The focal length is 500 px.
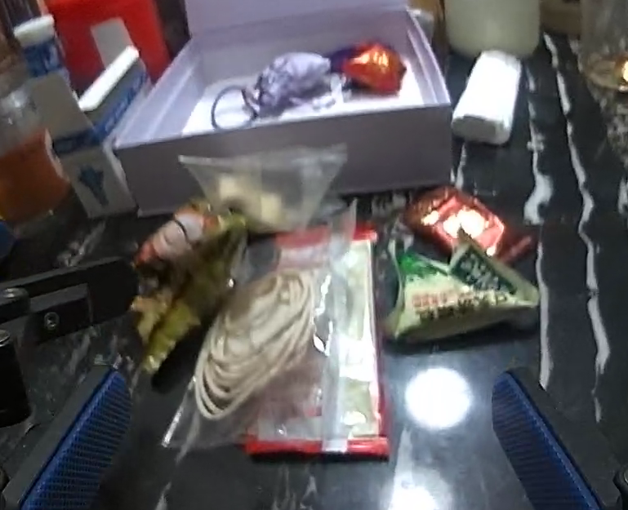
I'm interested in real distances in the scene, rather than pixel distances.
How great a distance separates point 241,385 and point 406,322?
79mm

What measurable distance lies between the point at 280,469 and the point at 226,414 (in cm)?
3.2

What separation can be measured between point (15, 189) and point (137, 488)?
0.25 m

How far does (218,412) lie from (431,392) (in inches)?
3.68

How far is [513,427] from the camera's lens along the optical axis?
0.10m

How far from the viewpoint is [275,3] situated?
0.45m

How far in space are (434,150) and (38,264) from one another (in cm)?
28.6

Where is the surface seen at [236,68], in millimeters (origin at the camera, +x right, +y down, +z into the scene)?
(-80, -191, 489)

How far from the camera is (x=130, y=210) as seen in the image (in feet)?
1.17

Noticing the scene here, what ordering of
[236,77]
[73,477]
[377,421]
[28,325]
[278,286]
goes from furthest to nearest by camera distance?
[236,77], [278,286], [377,421], [28,325], [73,477]

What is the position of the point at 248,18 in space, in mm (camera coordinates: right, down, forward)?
(-65, -234, 458)

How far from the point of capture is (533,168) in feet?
1.04

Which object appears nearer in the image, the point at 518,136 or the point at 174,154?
the point at 174,154

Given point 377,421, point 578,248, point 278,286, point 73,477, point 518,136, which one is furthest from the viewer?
point 518,136

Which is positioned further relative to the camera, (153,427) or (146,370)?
(146,370)

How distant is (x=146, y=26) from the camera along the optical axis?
39.8 centimetres

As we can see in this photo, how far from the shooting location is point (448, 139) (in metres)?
0.30

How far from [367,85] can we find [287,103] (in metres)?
0.07

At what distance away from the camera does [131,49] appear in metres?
0.38

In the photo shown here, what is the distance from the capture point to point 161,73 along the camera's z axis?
0.43 metres

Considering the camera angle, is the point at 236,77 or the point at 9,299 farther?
the point at 236,77

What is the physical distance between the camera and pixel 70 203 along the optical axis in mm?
368

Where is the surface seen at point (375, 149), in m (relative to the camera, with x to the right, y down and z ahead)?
(0.038, -0.065, 0.305)
